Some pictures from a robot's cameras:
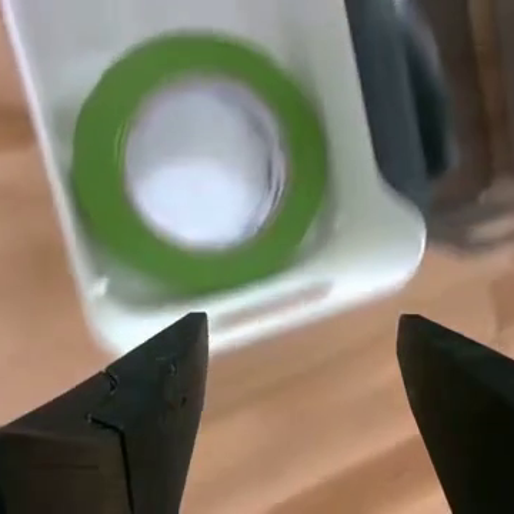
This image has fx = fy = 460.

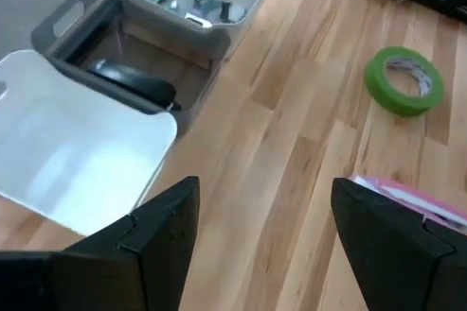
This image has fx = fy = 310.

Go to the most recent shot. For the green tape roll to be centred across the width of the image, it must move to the left.
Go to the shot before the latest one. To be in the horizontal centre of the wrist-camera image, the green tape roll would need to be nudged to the right.
